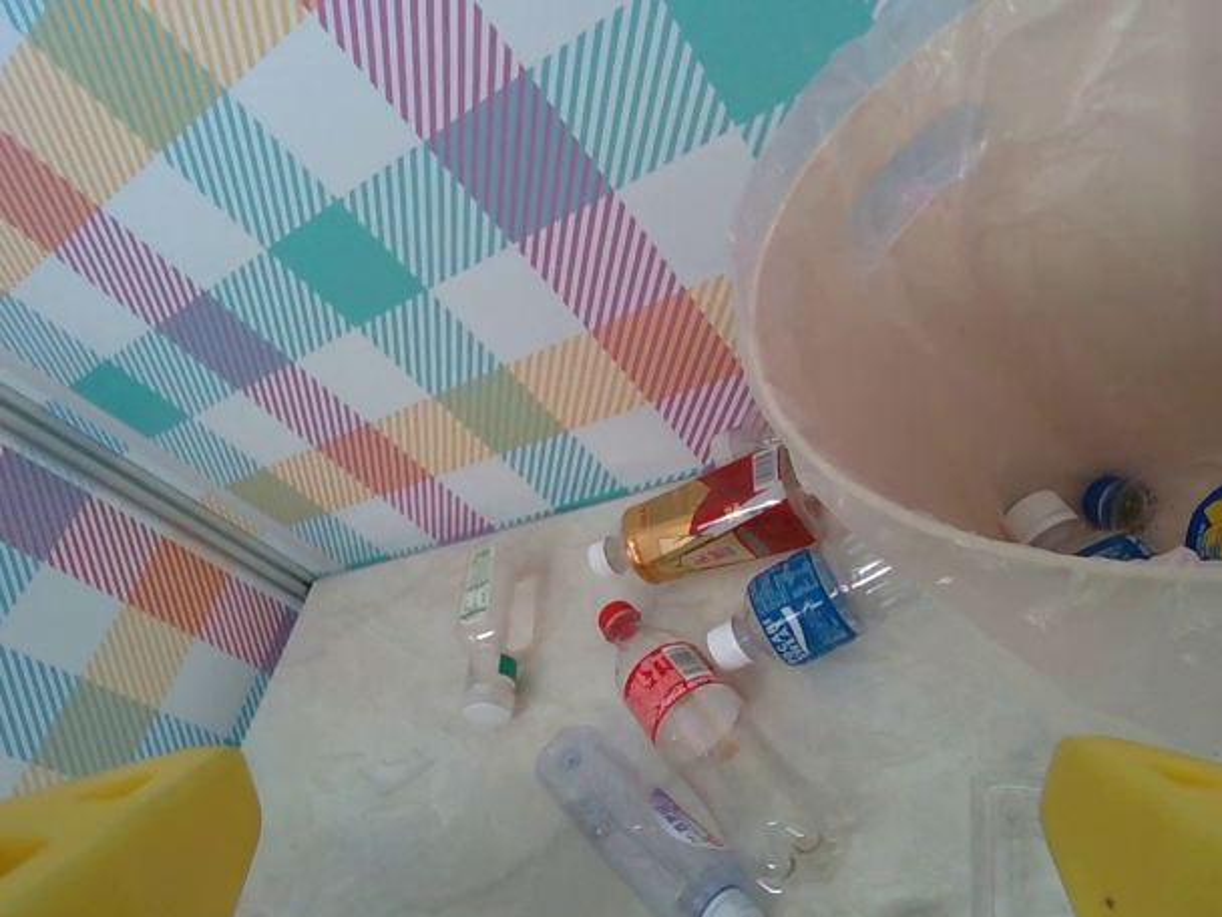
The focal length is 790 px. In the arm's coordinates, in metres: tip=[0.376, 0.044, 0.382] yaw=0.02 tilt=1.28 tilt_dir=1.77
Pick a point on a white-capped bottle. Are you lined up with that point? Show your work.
White-capped bottle: at (1046, 519)
Where the gripper would land if it went straight down: below the picture
Gap right in the picture ≈ 0.065 m
Gap up in the picture ≈ 0.227 m
Picture right, in the arm's axes = (cos(yaw), sin(yaw)) = (cos(0.02), sin(0.02)) = (1.000, 0.020)
Picture up, in the arm's axes = (-sin(yaw), cos(yaw)) = (-0.020, 1.000)
Move = gap right × picture right + gap up × picture up = 0.065 × (1.000, 0.020) + 0.227 × (-0.020, 1.000) = (0.060, 0.228) m
Goal = tip + move = (0.376, 0.044) + (0.060, 0.228) = (0.436, 0.272) m
Length of the move = √(0.060² + 0.228²) = 0.236 m
Lined up (within 0.02 m)? 0.236 ≥ 0.02, so no
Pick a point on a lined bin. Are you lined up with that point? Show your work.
Lined bin: at (905, 342)
Where the gripper would land if it went straight down: below the picture
Gap right in the picture ≈ 0.039 m
Gap up in the picture ≈ 0.237 m
Picture right, in the arm's axes = (cos(yaw), sin(yaw)) = (cos(0.02), sin(0.02)) = (1.000, 0.020)
Picture up, in the arm's axes = (-sin(yaw), cos(yaw)) = (-0.020, 1.000)
Move = gap right × picture right + gap up × picture up = 0.039 × (1.000, 0.020) + 0.237 × (-0.020, 1.000) = (0.034, 0.238) m
Goal = tip + move = (0.376, 0.044) + (0.034, 0.238) = (0.410, 0.282) m
Length of the move = √(0.034² + 0.238²) = 0.240 m
Lined up (within 0.02 m)? 0.240 ≥ 0.02, so no
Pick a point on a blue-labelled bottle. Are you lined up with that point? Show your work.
Blue-labelled bottle: at (804, 604)
Where the gripper would land if it went straight down: below the picture
Gap right in the picture ≈ -0.075 m
Gap up in the picture ≈ 0.242 m
Picture right, in the arm's axes = (cos(yaw), sin(yaw)) = (cos(0.02), sin(0.02)) = (1.000, 0.020)
Picture up, in the arm's axes = (-sin(yaw), cos(yaw)) = (-0.020, 1.000)
Move = gap right × picture right + gap up × picture up = -0.075 × (1.000, 0.020) + 0.242 × (-0.020, 1.000) = (-0.080, 0.240) m
Goal = tip + move = (0.376, 0.044) + (-0.080, 0.240) = (0.296, 0.284) m
Length of the move = √((-0.080)² + 0.240²) = 0.253 m
Lined up (within 0.02 m)? 0.253 ≥ 0.02, so no
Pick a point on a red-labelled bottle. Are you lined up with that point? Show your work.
Red-labelled bottle: at (674, 694)
Where the gripper would land if it went straight down: below the picture
Gap right in the picture ≈ -0.168 m
Gap up in the picture ≈ 0.209 m
Picture right, in the arm's axes = (cos(yaw), sin(yaw)) = (cos(0.02), sin(0.02)) = (1.000, 0.020)
Picture up, in the arm's axes = (-sin(yaw), cos(yaw)) = (-0.020, 1.000)
Move = gap right × picture right + gap up × picture up = -0.168 × (1.000, 0.020) + 0.209 × (-0.020, 1.000) = (-0.172, 0.206) m
Goal = tip + move = (0.376, 0.044) + (-0.172, 0.206) = (0.204, 0.250) m
Length of the move = √((-0.172)² + 0.206²) = 0.268 m
Lined up (within 0.02 m)? 0.268 ≥ 0.02, so no
